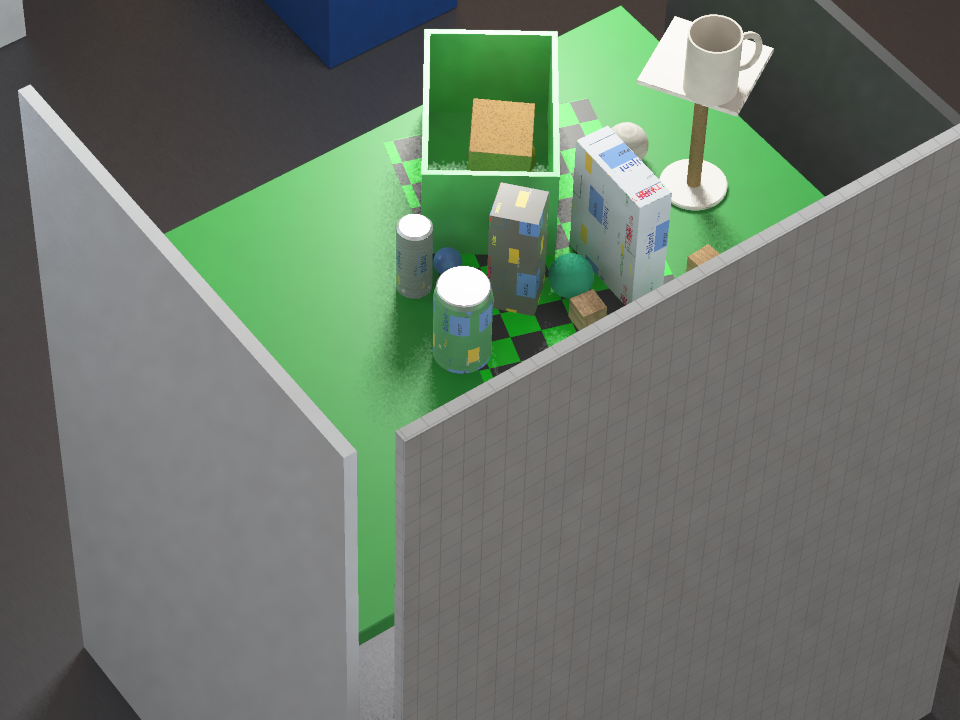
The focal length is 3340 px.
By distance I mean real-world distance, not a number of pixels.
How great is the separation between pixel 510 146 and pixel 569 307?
0.862 ft

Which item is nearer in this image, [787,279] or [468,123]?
[787,279]

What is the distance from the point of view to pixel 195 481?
4694 millimetres

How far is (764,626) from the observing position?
193.62 inches

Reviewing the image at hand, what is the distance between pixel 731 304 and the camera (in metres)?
4.238

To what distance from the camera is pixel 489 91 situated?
5.097m

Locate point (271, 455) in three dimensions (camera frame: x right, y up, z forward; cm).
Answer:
(-27.4, -12.5, 438.4)

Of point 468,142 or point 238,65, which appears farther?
point 238,65

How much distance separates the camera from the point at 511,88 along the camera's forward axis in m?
5.092

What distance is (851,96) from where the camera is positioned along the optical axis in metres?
5.052

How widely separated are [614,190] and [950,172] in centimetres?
57.5

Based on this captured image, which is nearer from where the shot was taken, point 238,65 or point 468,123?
point 468,123

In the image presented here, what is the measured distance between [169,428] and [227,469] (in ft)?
0.544

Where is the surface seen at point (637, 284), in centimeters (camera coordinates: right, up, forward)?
(22.8, 10.9, 483.8)

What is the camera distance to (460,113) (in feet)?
16.828

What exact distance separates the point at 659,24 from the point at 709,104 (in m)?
1.802

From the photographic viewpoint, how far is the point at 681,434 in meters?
4.380
